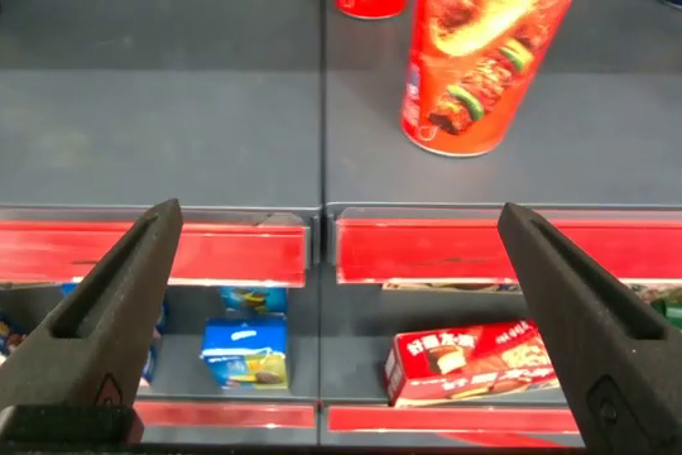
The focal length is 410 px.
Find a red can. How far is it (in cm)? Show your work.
Pixel: (481, 70)
Endpoints: (408, 65), (531, 80)
Apparent size = √((531 − 408)² + (80 − 65)²) = 124 px
Physical size ≈ 6.6 cm
Distance from the camera = focal length × physical size ÷ apparent size = 410 × 6.6 ÷ 124 = 21.8 cm
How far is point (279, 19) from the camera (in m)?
0.369
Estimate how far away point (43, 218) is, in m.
0.238
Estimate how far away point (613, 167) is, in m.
0.251
